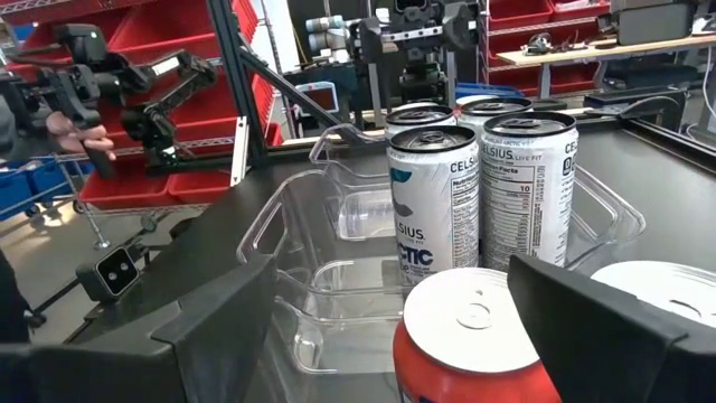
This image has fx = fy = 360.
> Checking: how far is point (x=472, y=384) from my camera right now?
11.2 cm
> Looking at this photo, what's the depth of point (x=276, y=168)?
74.9 cm
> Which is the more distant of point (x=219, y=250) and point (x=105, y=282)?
point (x=219, y=250)
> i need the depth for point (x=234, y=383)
8.0 cm
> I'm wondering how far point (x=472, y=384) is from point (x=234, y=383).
7.3 cm
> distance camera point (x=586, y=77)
338.2 cm
